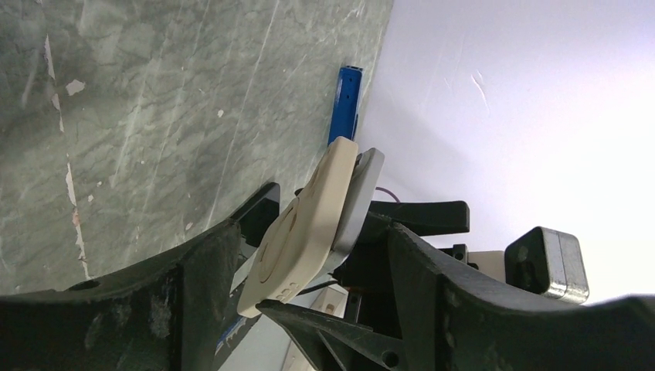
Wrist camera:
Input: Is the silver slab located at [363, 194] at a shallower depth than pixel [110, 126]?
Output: Yes
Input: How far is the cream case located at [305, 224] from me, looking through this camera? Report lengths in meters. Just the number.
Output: 0.151
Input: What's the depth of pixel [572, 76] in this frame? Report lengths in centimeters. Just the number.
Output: 59.1
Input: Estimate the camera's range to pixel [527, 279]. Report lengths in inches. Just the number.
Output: 7.7
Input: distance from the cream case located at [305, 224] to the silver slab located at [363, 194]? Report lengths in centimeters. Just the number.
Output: 3.0
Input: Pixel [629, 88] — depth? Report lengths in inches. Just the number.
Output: 22.4
